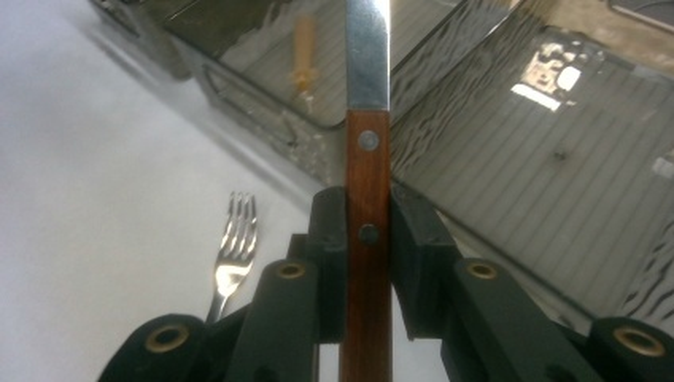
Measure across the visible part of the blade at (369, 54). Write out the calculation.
Physical size: about 1.1 cm
Endpoints: (347, 54), (388, 54)
Size in the image = 388 - 347 = 41 px
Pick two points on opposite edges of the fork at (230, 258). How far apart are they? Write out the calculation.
Physical size: about 2.3 cm
Endpoints: (218, 256), (251, 263)
Size in the image = sqrt((251 - 218)^2 + (263 - 256)^2) = 34 px
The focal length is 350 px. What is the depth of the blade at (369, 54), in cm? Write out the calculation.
Distance from the camera = focal length * physical size / size in the image = 350 * 1.1 / 41 = 9.4 cm
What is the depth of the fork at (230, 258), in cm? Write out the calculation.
Distance from the camera = focal length * physical size / size in the image = 350 * 2.3 / 34 = 23.7 cm
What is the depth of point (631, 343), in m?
0.054
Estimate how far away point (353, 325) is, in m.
0.084
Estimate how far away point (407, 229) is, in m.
0.077
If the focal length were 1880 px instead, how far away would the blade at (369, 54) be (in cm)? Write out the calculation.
Distance from the camera = focal length * physical size / size in the image = 1880 * 1.1 / 41 = 50.4 cm
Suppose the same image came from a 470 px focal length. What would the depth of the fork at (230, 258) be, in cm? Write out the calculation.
Distance from the camera = focal length * physical size / size in the image = 470 * 2.3 / 34 = 31.8 cm
